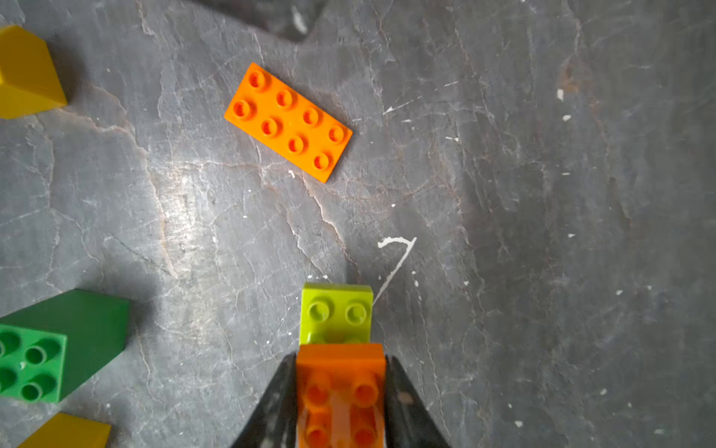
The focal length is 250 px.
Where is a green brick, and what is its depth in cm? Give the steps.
Position in the image: (63, 336)
Endpoints: (64, 293), (64, 397)
Apparent span = 397 - 293 = 104 px
True span: about 5.0 cm
Depth = focal length * true span / apparent span = 250 * 5.0 / 104 = 12.0 cm
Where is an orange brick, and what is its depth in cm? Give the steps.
Position in the image: (267, 111)
Endpoints: (238, 89), (339, 156)
Apparent span = sqrt((339 - 238)^2 + (156 - 89)^2) = 121 px
True span: about 6.3 cm
Depth = focal length * true span / apparent span = 250 * 6.3 / 121 = 13.0 cm
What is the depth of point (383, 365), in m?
0.09
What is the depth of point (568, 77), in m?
0.16
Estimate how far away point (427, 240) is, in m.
0.16
